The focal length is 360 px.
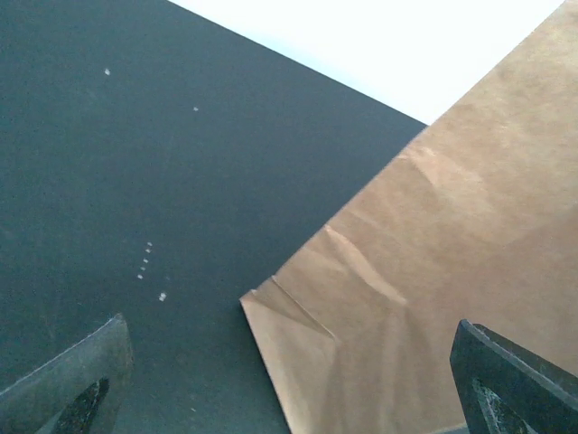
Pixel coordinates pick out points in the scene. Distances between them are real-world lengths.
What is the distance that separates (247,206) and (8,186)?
173 millimetres

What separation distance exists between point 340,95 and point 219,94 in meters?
0.211

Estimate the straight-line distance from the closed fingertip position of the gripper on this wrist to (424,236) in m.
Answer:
0.089

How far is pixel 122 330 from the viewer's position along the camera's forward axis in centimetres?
9.2

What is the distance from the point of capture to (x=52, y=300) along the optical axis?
0.208m

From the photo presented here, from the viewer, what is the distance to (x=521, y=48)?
12.0 cm

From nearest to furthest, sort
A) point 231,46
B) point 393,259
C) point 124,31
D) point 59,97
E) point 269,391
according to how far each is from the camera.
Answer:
point 393,259
point 269,391
point 59,97
point 124,31
point 231,46

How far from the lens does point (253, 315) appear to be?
25.6 centimetres

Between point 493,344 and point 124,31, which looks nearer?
point 493,344

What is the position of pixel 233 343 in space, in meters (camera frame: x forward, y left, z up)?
(0.246, 0.039, -0.086)

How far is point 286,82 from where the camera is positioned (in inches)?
18.79

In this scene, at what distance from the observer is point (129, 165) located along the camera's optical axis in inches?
11.25

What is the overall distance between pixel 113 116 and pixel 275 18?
31.3 cm

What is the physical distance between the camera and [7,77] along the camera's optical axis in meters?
0.279

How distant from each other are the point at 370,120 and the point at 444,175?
414 millimetres

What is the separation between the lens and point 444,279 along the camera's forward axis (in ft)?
0.513

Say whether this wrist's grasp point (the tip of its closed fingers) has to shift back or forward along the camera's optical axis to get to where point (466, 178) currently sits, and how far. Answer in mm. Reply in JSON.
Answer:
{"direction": "forward", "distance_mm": 45}

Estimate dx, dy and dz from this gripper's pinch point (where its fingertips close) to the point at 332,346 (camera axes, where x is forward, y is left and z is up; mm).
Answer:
(121, -26, -45)

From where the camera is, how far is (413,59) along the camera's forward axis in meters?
0.568

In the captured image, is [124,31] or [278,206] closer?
[278,206]

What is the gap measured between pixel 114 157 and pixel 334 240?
0.199 m

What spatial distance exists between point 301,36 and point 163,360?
1.603 ft

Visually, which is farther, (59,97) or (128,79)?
(128,79)

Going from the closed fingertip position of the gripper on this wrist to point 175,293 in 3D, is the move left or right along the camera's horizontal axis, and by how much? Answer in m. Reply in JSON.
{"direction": "left", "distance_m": 0.080}

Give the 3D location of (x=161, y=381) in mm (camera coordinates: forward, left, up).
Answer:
(212, 78, -97)

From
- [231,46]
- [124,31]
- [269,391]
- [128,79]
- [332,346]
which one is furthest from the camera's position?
[231,46]

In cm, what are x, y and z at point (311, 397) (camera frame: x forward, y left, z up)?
(22.5, -1.3, -11.4)
